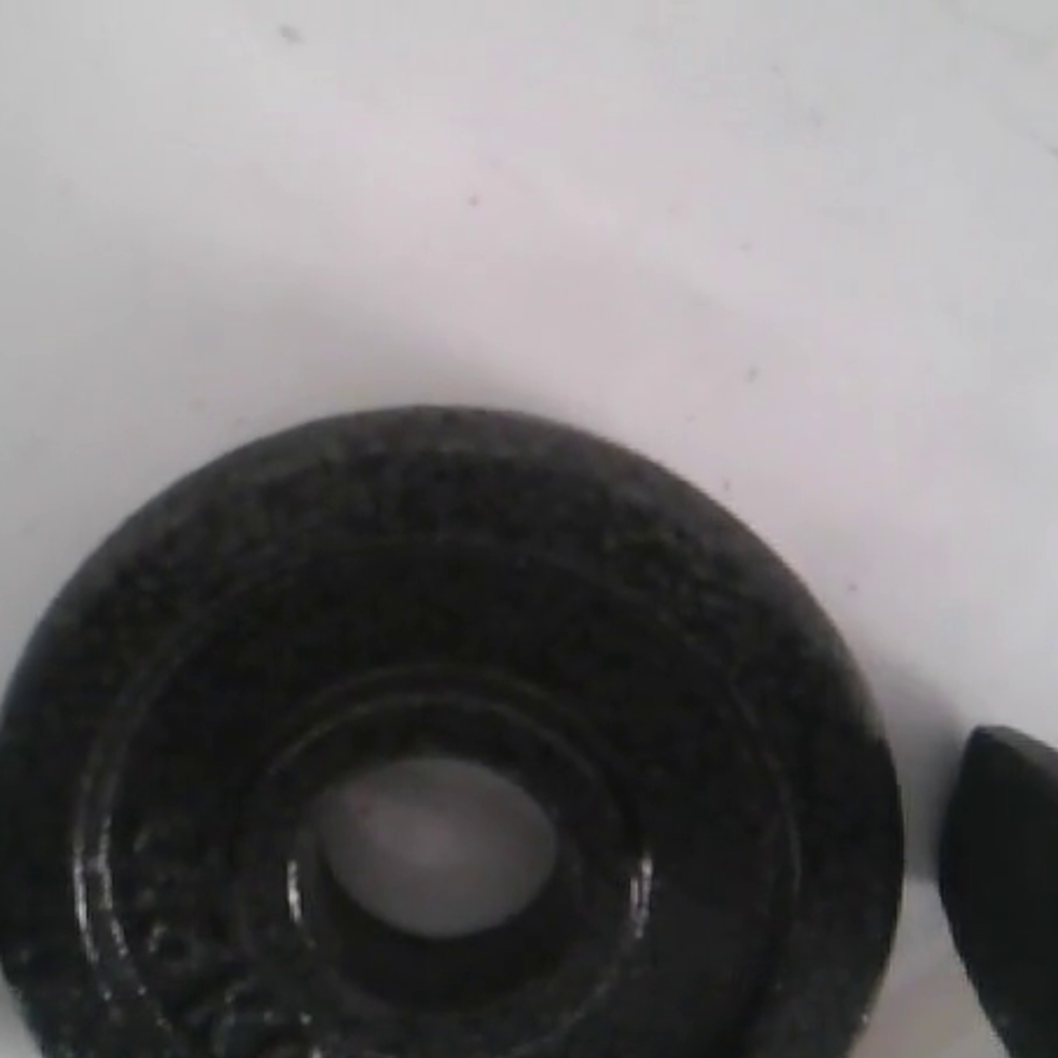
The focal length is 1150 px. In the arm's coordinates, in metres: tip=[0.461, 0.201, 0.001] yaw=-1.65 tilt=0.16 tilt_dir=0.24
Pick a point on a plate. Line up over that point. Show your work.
Plate: at (673, 701)
Spot straight below the gripper: (476, 817)
Gap right in the image ≈ 0.019 m
Gap up in the image ≈ 0.018 m
Image right, in the arm's axes = (cos(yaw), sin(yaw)) = (cos(-1.65), sin(-1.65)) = (-0.079, -0.997)
Image up, in the arm's axes = (-sin(yaw), cos(yaw)) = (0.997, -0.079)
Move = gap right × image right + gap up × image up = 0.019 × (-0.079, -0.997) + 0.018 × (0.997, -0.079) = (0.016, -0.020) m
Target = tip + move = (0.461, 0.201) + (0.016, -0.020) = (0.477, 0.181) m
Distance to move = √(0.016² + (-0.020)²) = 0.026 m
Already lined up (within 0.02 m)? 0.026 ≥ 0.02, so no
